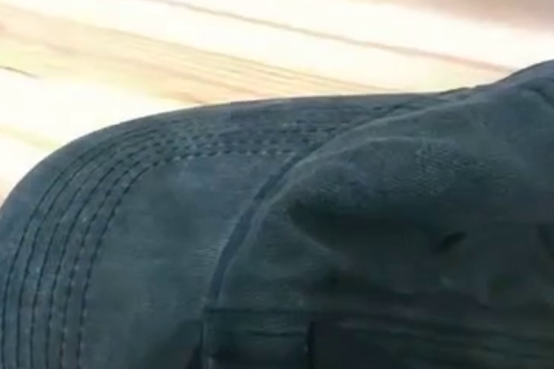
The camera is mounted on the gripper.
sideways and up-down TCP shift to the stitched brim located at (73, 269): 5.1cm left / 0.3cm up
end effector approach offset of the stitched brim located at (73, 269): 3.5cm
